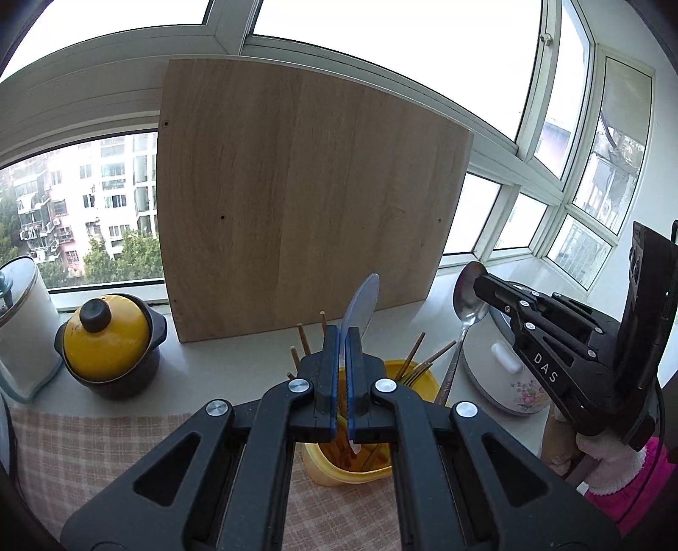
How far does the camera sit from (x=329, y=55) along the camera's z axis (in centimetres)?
31.5

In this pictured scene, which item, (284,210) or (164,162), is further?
(284,210)

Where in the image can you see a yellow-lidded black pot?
(108, 343)

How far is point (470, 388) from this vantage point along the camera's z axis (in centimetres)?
41.0

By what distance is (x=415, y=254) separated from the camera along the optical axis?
52.3 cm

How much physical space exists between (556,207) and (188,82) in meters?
1.664

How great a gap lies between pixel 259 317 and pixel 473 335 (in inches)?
15.20

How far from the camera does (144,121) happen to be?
0.229 m

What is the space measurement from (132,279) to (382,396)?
524 millimetres

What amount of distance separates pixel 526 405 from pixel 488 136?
65.9cm

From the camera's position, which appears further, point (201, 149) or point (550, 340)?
point (201, 149)

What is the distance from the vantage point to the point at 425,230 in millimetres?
504

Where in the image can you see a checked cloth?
(85,457)

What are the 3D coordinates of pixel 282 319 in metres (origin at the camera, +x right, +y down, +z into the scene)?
(-0.100, 0.088, 0.437)

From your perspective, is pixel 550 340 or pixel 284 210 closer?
pixel 550 340

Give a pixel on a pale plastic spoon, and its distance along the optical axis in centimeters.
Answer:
(360, 303), 15.2 centimeters

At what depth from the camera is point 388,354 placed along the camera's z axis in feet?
1.494

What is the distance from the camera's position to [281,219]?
1.152 feet

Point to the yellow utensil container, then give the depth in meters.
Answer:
(420,384), 0.258 meters

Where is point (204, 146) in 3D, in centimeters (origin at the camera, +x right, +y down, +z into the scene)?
(-16.0, -14.3, 25.4)

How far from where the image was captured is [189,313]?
0.345 m

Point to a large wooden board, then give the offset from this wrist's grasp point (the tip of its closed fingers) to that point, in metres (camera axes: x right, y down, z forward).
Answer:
(305, 195), offset (-0.047, -0.135, 0.220)

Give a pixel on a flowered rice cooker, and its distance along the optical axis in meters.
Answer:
(504, 381), 0.340 meters
